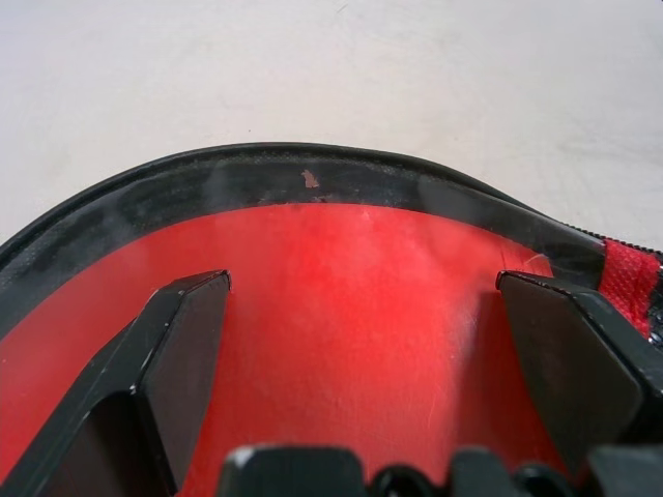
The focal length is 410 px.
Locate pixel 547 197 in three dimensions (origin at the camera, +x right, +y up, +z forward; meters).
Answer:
(0.081, 0.020, 0.153)

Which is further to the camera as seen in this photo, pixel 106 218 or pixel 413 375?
pixel 106 218

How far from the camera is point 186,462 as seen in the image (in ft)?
0.23

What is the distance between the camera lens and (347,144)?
0.17 meters

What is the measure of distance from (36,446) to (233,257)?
6.7 centimetres

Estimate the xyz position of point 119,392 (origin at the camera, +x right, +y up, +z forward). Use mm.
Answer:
(-30, -20, 57)

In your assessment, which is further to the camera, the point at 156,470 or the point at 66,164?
the point at 66,164

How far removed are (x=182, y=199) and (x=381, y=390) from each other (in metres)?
0.08

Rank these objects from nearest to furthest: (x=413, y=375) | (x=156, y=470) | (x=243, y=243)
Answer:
(x=156, y=470) → (x=413, y=375) → (x=243, y=243)

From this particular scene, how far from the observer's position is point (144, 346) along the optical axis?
64 mm

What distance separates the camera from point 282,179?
12.7cm

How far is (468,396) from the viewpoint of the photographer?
9.1cm

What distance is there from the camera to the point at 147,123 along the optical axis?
7.40 inches

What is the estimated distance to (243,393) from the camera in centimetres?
9.3

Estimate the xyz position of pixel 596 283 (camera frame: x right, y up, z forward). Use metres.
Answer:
(0.066, -0.008, 0.101)

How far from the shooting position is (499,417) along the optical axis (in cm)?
8.7

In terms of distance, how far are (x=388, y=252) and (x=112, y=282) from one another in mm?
75

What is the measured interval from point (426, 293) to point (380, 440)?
0.04m

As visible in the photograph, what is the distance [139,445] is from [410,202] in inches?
3.61

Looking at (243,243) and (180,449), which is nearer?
(180,449)

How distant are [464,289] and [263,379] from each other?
55 millimetres

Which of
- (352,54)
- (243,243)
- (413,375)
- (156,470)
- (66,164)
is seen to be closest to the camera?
(156,470)

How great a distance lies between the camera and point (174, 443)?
0.07 metres
